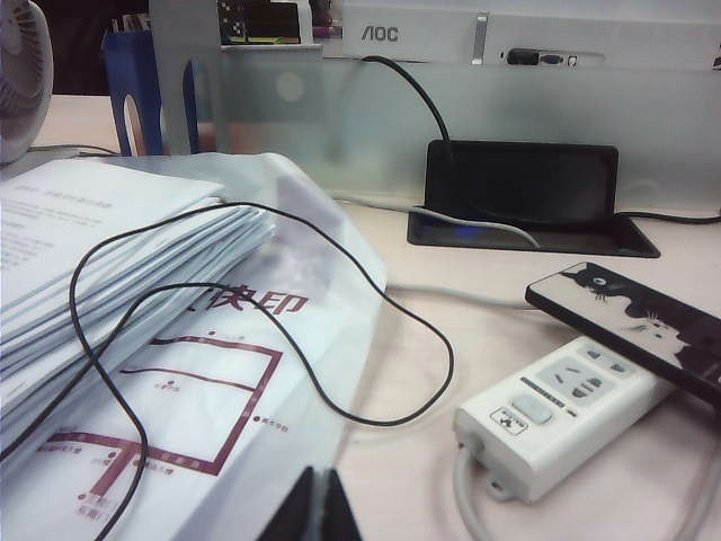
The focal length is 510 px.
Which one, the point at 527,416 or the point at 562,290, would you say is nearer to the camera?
the point at 527,416

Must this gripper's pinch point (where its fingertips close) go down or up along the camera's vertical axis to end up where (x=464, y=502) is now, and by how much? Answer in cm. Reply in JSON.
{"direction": "down", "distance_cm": 7.9}

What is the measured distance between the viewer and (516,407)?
0.949 ft

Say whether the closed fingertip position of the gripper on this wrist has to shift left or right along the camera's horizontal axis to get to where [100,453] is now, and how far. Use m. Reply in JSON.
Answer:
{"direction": "left", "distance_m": 0.129}

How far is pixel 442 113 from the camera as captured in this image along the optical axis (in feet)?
2.072

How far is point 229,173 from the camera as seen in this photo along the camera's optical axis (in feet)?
1.631

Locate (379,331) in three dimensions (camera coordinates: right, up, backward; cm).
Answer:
(0.7, -4.9, -41.2)

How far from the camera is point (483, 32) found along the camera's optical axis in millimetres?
749

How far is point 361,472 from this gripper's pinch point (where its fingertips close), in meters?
0.211

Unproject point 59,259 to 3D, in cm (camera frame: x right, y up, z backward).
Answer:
(-20.5, 0.8, -33.9)

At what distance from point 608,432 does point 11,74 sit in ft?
2.301

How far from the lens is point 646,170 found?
25.42 inches

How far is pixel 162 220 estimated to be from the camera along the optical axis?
391 mm

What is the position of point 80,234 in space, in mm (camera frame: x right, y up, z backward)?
(-208, 27, -370)

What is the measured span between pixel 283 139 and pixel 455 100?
22.6 centimetres

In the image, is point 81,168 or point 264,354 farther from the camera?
point 81,168

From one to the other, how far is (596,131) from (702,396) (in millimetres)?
421

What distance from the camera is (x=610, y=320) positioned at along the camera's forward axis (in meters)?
0.347

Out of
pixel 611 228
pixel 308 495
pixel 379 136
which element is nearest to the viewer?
pixel 308 495

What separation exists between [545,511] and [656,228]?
45.0 cm

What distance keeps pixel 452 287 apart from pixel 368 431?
19.3 cm

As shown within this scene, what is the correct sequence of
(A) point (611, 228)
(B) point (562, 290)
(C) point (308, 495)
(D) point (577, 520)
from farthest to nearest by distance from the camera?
(A) point (611, 228) → (B) point (562, 290) → (D) point (577, 520) → (C) point (308, 495)

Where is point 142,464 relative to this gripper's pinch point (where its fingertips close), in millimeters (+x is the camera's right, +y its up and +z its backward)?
(-105, -59, -163)

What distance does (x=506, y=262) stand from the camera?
0.524m

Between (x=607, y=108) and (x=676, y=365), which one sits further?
(x=607, y=108)

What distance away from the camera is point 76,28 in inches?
67.13

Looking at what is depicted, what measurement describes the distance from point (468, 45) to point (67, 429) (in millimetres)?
716
